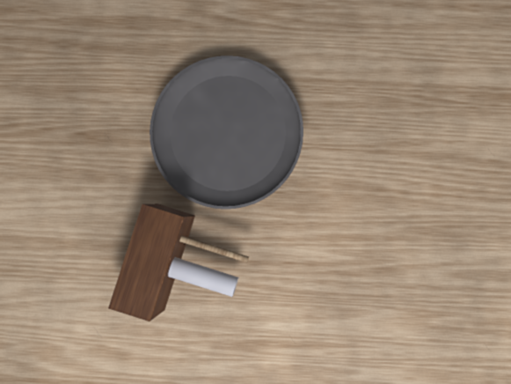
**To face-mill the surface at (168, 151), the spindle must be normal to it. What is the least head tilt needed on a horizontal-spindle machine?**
about 66 deg

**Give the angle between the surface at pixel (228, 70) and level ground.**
about 25 deg

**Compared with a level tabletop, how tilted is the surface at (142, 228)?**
about 0 deg

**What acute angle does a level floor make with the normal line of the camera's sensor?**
about 85 deg

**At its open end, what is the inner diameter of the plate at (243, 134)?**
about 0.13 metres

